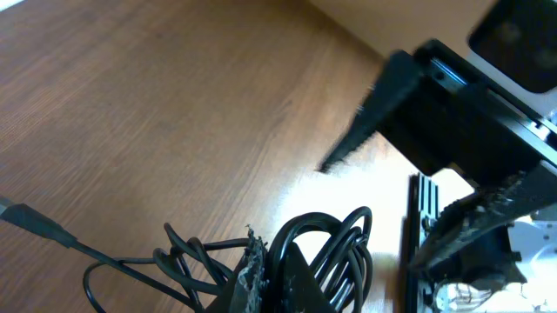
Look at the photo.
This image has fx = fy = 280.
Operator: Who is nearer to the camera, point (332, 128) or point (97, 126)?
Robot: point (97, 126)
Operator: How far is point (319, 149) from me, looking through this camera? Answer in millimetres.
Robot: 537 mm
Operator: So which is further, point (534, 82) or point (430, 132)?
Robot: point (430, 132)
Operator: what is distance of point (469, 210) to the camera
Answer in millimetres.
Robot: 165 mm
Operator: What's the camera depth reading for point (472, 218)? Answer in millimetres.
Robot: 138 mm
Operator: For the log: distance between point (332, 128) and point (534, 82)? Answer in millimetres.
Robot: 450 mm
